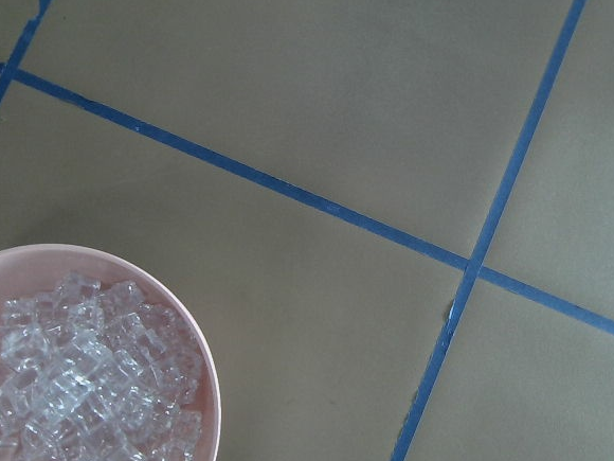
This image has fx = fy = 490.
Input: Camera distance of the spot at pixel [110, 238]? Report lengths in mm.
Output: Roughly 386 mm
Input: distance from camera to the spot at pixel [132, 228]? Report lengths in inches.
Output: Roughly 15.2 in
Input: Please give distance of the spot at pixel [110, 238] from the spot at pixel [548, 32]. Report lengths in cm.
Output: Roughly 39.5 cm
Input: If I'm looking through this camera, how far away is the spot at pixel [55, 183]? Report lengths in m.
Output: Roughly 0.389 m
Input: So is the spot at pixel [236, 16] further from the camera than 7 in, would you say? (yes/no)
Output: Yes
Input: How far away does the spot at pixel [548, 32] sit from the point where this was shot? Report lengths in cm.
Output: Roughly 40.4 cm
